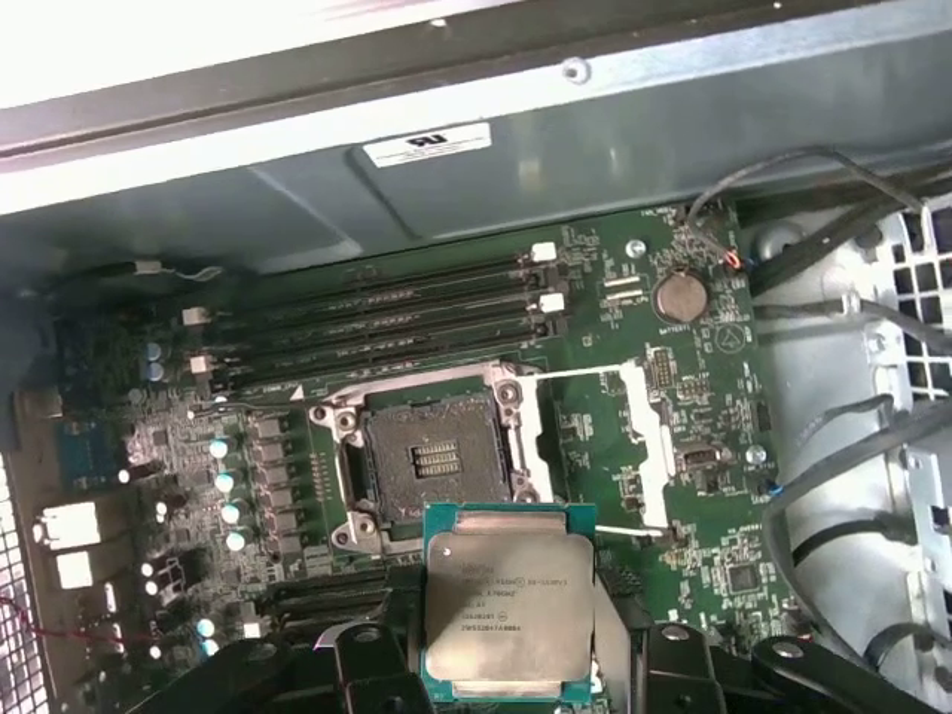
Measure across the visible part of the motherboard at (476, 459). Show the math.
Physical size ≈ 28.2 cm
Edges: (131, 504), (770, 422)
Size in pixels = sqrt((770 - 131)^2 + (504 - 422)^2) = 644 px
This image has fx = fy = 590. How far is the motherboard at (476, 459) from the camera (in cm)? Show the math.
Distance = focal length * physical size / size in pixels = 590 * 28.2 / 644 = 25.8 cm
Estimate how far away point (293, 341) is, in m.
0.259
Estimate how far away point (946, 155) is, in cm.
23.2
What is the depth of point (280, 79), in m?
0.106
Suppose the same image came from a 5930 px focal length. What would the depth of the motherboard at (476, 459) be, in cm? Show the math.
Distance = focal length * physical size / size in pixels = 5930 * 28.2 / 644 = 259.7 cm
